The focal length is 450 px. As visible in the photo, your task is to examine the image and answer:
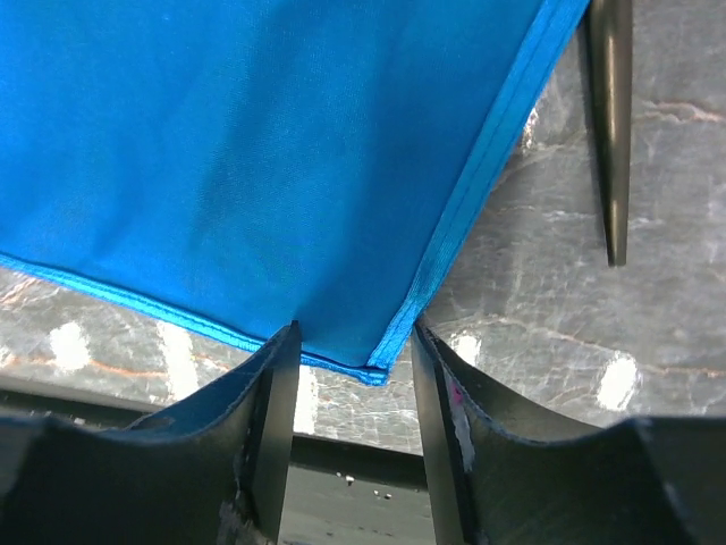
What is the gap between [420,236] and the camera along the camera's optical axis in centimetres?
13.1

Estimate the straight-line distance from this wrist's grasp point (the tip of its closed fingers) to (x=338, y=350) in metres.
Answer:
0.013

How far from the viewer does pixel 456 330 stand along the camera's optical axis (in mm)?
148

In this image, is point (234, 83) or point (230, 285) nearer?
point (234, 83)

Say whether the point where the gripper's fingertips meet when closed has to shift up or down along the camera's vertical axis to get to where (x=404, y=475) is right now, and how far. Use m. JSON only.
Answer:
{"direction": "down", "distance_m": 0.067}

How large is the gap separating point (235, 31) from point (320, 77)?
24 mm

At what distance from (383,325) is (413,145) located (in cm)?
6.1

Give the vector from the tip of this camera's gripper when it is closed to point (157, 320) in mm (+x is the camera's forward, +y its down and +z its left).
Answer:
(21, -3, 76)

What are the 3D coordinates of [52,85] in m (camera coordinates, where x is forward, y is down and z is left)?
(0.127, -0.055, 0.090)

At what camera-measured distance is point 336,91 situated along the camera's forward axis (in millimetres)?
115

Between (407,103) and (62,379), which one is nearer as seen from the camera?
(407,103)

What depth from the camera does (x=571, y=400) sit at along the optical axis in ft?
0.508

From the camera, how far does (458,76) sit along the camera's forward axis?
0.355 feet

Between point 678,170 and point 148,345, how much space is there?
0.614 ft

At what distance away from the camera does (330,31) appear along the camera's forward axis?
108 mm

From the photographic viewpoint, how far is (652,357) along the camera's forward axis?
0.140 meters

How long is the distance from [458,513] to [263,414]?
4.2 centimetres

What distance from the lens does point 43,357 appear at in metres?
0.193

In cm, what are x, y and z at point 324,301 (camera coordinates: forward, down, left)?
(15.0, 0.9, 1.2)

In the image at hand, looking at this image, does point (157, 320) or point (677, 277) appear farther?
point (157, 320)

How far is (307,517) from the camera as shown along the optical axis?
218mm

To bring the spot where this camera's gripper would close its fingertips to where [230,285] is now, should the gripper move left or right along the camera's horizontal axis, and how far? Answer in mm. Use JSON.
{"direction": "left", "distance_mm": 43}

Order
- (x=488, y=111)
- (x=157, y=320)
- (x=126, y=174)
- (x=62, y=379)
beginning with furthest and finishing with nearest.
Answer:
(x=62, y=379), (x=157, y=320), (x=126, y=174), (x=488, y=111)

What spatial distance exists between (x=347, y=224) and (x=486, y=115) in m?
0.049

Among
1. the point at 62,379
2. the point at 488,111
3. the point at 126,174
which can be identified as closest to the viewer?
the point at 488,111

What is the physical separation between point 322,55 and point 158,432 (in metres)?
0.093

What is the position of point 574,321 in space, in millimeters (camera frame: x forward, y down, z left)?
(138, 15, -67)
